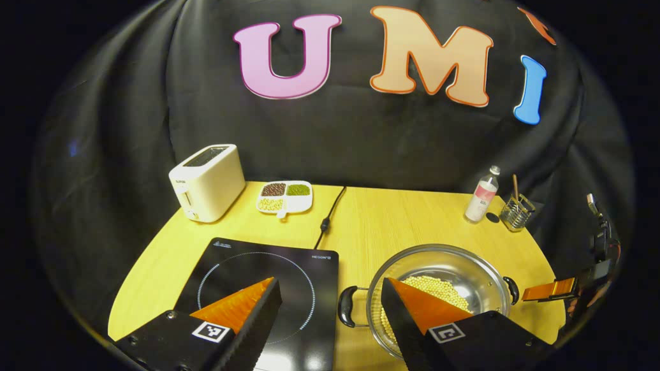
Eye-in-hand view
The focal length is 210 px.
Question: Now find how far the point at (x=192, y=302) is from the point at (x=291, y=108). Measure in centimeters.
Answer: Approximately 55.5 cm.

Question: Now find how far the point at (x=199, y=220) is from the point at (x=239, y=61). Measure in centimeters.
Answer: Approximately 51.9 cm.

Question: Now find how far the point at (x=374, y=240) is from the point at (x=189, y=190). Measure in centimeters.
Answer: Approximately 45.3 cm.

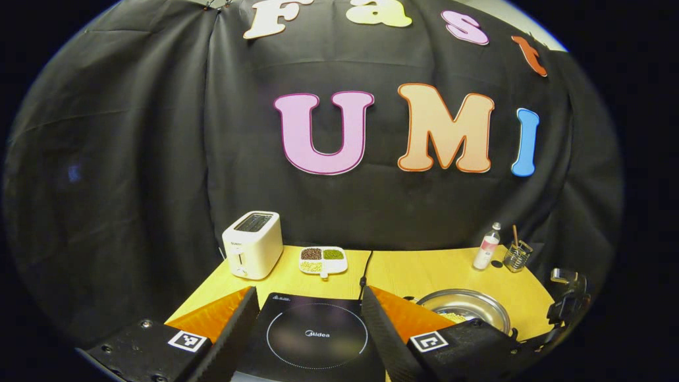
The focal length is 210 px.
Question: Now find how far the point at (x=453, y=167) is from the point at (x=360, y=108). Measure in centimeters.
Answer: Approximately 36.8 cm.

Question: Now find how far the point at (x=328, y=269) is from the point at (x=175, y=173). Measure in centimeters.
Answer: Approximately 62.4 cm.

Question: Now find how far the point at (x=258, y=108) is from the point at (x=486, y=200). Measure in centimeters.
Answer: Approximately 89.4 cm.

